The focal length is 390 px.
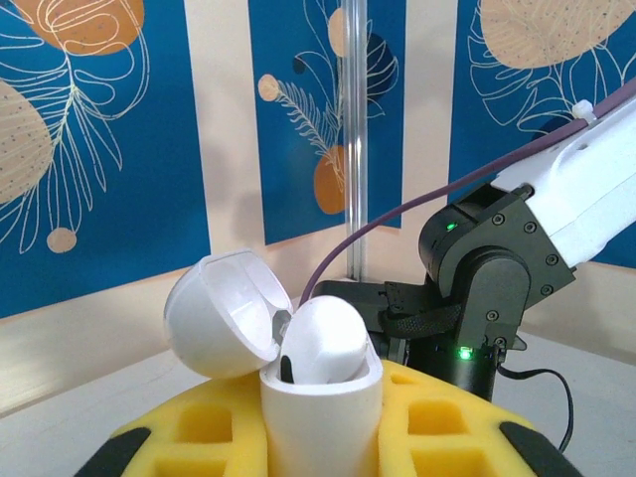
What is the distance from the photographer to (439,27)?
29.62 inches

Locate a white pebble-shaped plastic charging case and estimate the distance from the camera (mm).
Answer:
(319, 413), 54 mm

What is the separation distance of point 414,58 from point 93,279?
722mm

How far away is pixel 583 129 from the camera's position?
22.0 cm

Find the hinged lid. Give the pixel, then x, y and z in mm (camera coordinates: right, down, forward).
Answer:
(219, 314), at (-16, 12, 63)

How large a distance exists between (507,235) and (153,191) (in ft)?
1.837

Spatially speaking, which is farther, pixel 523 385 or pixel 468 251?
pixel 523 385

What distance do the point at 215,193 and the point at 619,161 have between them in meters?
0.611

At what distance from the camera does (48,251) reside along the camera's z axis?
534 millimetres

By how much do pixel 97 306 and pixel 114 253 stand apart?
83 millimetres

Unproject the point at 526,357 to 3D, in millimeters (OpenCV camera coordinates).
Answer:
(324, 186, 604)

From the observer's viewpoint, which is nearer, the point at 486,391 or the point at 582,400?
the point at 486,391

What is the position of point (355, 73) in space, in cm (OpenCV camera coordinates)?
(8.3, -37.4, 88.4)

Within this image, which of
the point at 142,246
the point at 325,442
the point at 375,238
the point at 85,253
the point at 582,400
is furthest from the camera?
the point at 375,238

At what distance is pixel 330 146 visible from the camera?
2.960ft

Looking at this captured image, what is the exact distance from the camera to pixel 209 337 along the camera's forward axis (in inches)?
2.48

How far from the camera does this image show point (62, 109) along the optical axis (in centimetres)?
52.0

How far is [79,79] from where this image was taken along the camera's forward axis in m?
0.528

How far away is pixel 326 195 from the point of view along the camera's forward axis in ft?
3.000
